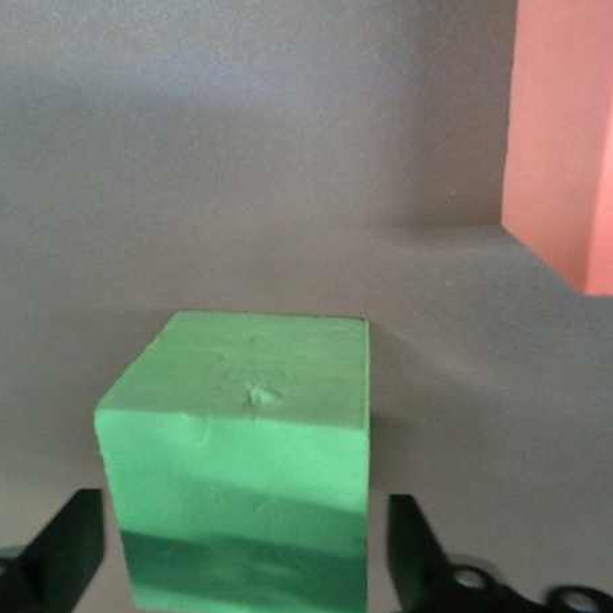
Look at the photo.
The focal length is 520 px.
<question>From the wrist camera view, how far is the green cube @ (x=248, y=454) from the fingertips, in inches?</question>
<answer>2.7</answer>
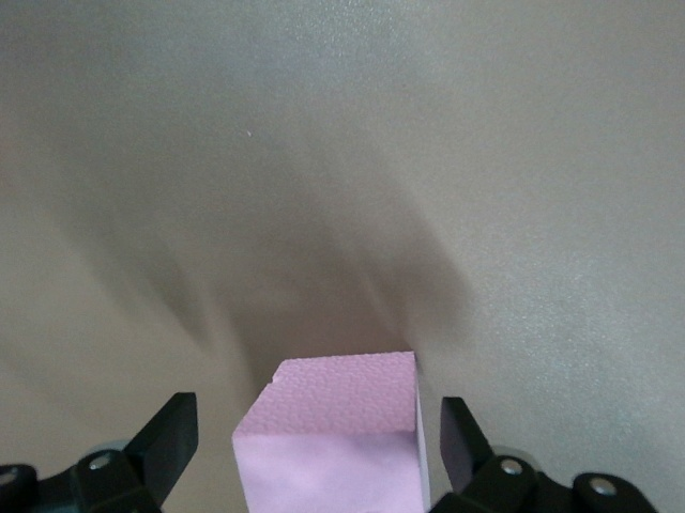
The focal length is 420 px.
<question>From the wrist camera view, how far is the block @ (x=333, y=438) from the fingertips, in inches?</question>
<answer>1.5</answer>
